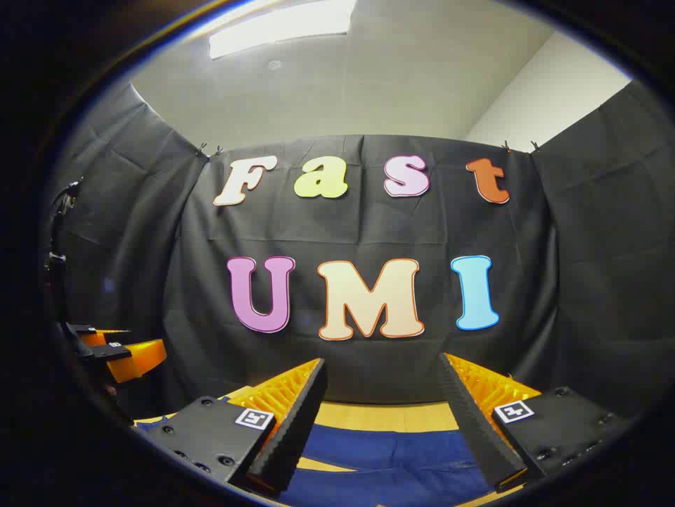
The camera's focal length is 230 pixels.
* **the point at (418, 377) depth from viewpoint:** 25 in.
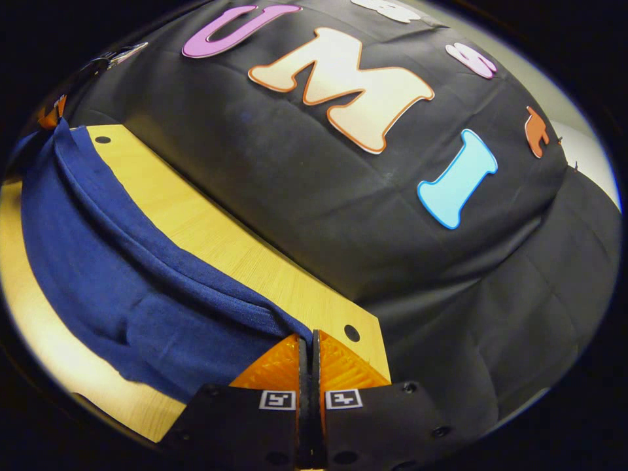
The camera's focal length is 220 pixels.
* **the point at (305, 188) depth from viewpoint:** 17 in.
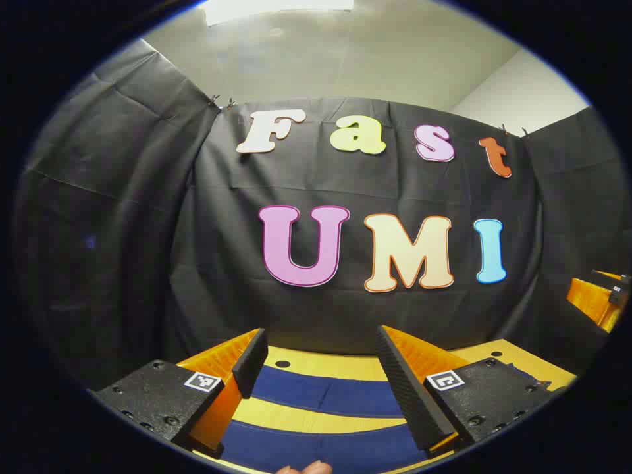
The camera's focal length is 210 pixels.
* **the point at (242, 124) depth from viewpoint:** 34 in.
